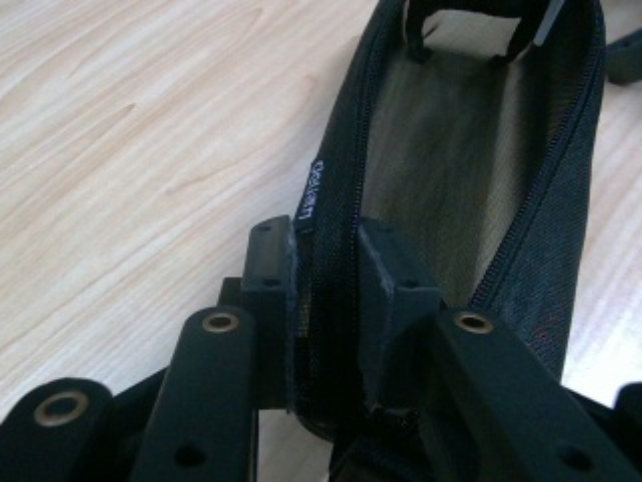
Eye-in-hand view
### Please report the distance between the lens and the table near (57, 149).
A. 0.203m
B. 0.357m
A.

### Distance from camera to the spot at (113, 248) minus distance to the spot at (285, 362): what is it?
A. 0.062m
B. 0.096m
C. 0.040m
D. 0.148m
B.

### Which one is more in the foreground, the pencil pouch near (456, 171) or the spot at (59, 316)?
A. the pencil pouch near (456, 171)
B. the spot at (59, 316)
B.

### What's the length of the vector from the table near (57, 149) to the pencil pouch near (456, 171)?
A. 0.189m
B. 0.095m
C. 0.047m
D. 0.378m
A.

